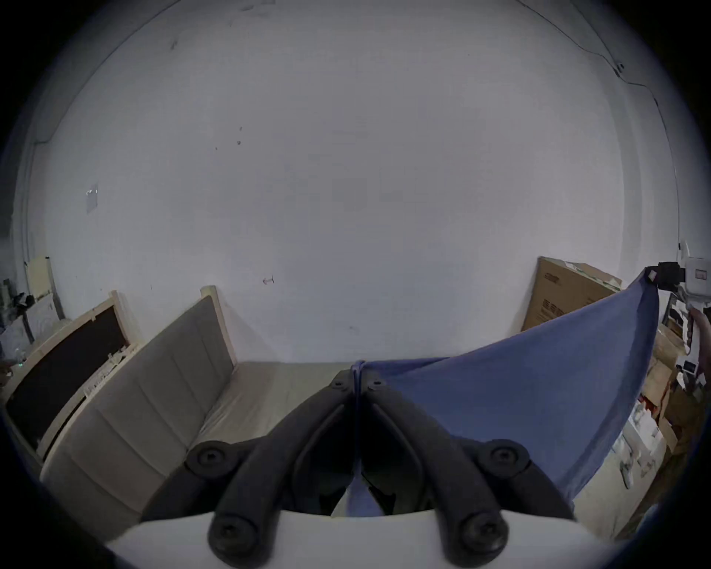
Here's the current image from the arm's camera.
Check whether the distance from the camera to the spot at <429, 315> is below 64 in.
1) No
2) Yes
=> 2
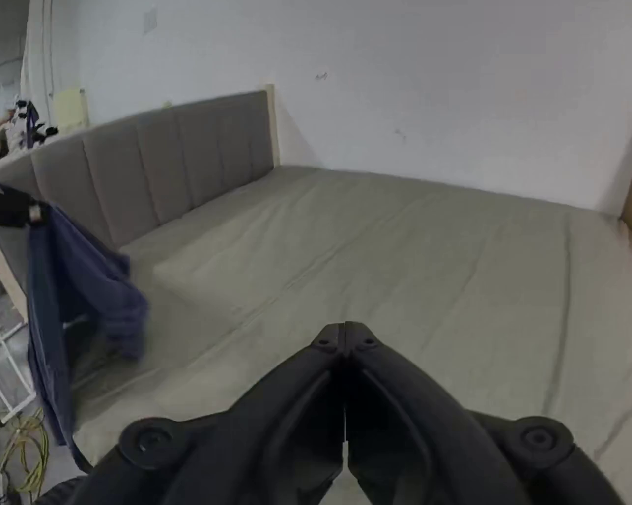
Check whether the distance from the camera to the spot at <341, 134> is below 100 in.
1) No
2) Yes
=> 2
